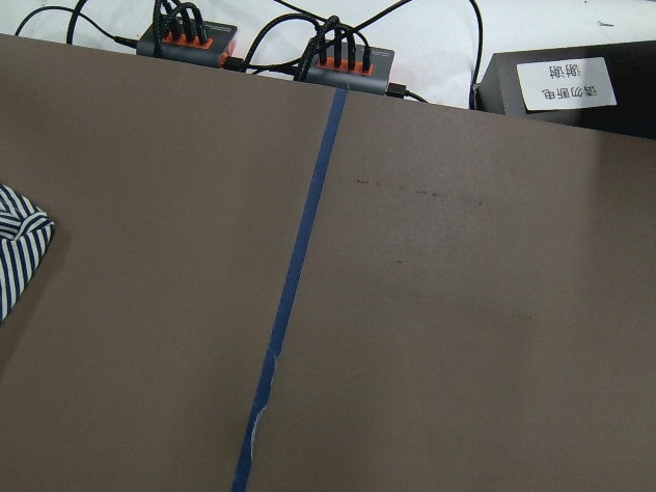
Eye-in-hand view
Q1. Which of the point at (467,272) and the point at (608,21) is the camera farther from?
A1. The point at (608,21).

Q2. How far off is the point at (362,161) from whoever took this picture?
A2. Approximately 38.5 cm.

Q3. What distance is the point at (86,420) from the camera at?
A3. Approximately 34.1 cm.

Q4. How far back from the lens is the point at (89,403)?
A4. Approximately 34.4 cm.

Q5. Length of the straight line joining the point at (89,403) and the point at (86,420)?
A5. Approximately 1.2 cm.

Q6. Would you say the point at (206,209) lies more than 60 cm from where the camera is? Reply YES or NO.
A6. NO.

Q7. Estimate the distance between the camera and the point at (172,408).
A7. Approximately 34.0 cm.

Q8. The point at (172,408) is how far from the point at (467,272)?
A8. Approximately 23.5 cm.

